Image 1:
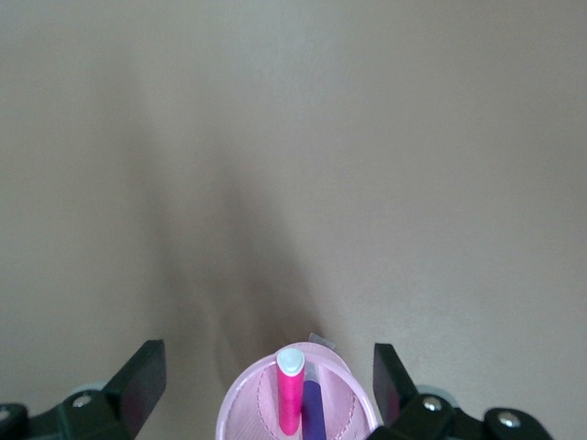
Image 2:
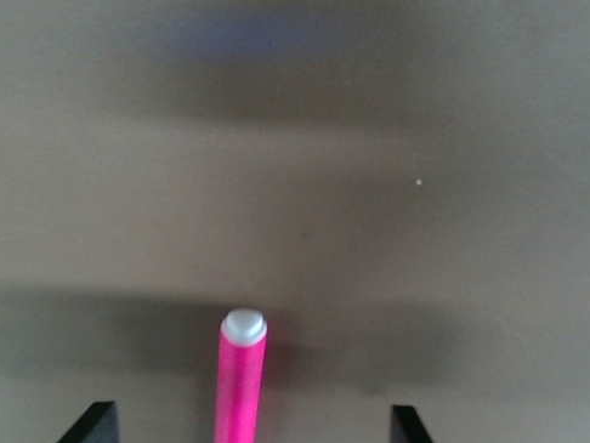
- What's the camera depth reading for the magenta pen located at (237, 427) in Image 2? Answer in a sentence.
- The camera is separated from the magenta pen located at (237, 427) in Image 2 by 175 millimetres.
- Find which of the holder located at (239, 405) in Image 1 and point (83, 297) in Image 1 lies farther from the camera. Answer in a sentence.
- Of the holder located at (239, 405) in Image 1 and point (83, 297) in Image 1, the one sitting further away is point (83, 297) in Image 1.
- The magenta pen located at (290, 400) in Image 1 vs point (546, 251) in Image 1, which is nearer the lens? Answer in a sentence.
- From the camera's viewpoint, the closer of the magenta pen located at (290, 400) in Image 1 and point (546, 251) in Image 1 is the magenta pen located at (290, 400) in Image 1.
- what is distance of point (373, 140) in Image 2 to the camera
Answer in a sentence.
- The picture puts point (373, 140) in Image 2 at a depth of 139 millimetres.
